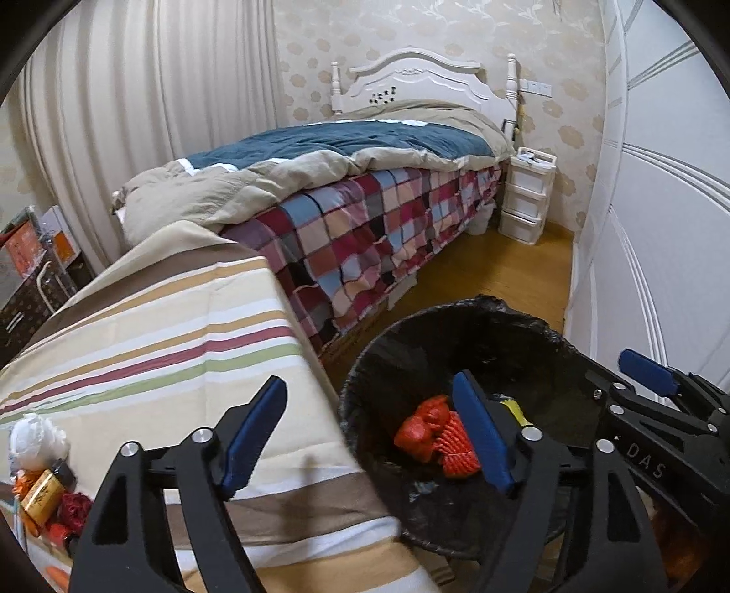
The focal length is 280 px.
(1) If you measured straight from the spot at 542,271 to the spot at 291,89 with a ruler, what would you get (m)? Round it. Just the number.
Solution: 2.48
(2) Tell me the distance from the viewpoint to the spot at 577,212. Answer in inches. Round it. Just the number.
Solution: 58
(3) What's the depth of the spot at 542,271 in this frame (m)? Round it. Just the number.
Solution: 1.33
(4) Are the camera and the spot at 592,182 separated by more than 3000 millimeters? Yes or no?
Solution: No.
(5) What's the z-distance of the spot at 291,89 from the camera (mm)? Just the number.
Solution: 1895
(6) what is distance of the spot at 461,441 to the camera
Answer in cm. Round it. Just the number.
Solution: 27
